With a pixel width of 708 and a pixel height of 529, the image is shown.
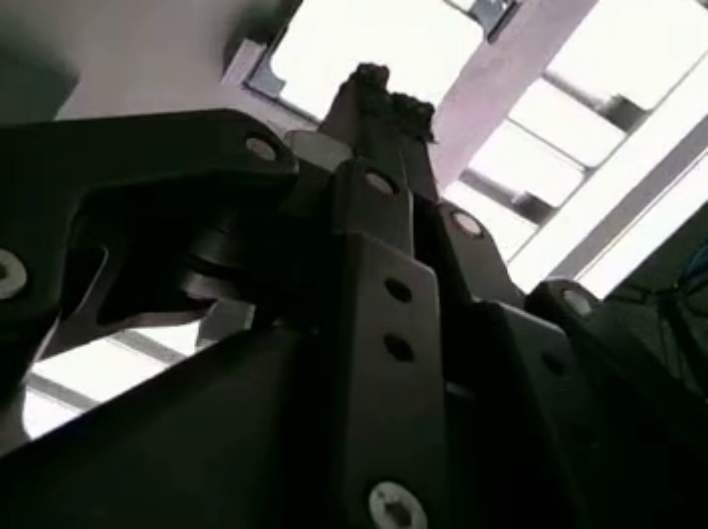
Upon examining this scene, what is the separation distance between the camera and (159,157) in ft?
0.328

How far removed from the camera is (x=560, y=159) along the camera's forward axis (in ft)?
0.788

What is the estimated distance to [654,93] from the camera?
0.227m

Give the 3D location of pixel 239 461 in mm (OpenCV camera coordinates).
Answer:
(-10, 17, 72)

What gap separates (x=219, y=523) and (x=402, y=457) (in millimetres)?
17

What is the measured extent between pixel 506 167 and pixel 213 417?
0.183 metres

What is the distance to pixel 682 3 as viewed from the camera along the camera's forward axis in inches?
8.28

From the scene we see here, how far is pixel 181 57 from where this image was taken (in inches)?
8.28

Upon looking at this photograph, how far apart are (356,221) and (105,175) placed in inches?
1.34

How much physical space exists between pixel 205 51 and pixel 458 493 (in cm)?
16.0

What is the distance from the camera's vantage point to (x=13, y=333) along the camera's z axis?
0.230 ft

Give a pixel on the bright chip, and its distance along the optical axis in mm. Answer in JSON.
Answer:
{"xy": [380, 29], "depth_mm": 192}

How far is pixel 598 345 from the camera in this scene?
0.111 m

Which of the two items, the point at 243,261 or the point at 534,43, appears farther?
the point at 534,43

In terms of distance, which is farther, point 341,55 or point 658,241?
point 658,241

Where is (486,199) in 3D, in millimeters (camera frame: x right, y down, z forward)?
(41, -21, 249)

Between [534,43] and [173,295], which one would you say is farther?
[534,43]

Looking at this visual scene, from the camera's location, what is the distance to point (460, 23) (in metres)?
0.192
